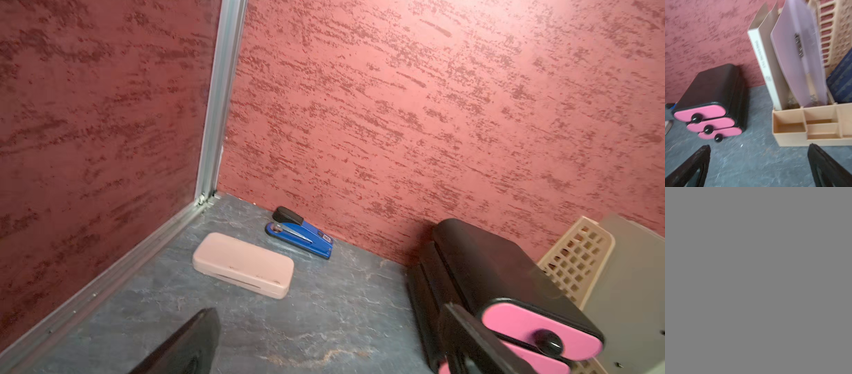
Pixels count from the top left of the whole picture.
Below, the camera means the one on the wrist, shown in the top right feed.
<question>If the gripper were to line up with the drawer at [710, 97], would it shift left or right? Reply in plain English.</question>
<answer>Looks like left.</answer>
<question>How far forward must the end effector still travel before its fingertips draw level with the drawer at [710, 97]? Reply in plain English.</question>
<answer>I'd say 20.7 centimeters.</answer>
